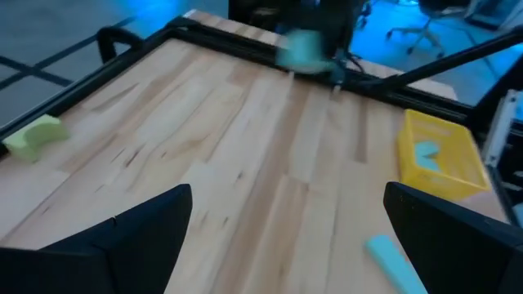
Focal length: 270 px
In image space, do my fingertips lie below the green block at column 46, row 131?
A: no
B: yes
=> B
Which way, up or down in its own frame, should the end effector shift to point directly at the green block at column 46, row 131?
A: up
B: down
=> B
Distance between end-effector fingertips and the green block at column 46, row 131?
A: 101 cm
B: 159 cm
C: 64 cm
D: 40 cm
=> D
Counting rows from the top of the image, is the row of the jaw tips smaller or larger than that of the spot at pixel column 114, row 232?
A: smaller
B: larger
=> A
